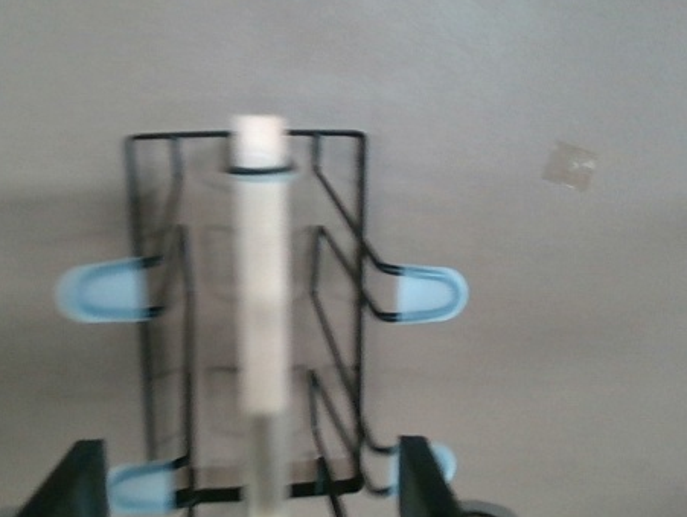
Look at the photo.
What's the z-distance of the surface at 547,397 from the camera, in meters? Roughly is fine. approximately 0.40 metres
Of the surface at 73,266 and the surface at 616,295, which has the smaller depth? the surface at 73,266
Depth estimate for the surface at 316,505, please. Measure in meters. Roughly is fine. approximately 0.40 metres
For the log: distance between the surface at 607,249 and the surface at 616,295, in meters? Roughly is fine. approximately 0.03 metres
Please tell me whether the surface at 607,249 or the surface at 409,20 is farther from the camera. the surface at 607,249
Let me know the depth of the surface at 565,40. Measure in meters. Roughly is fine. approximately 0.34 metres
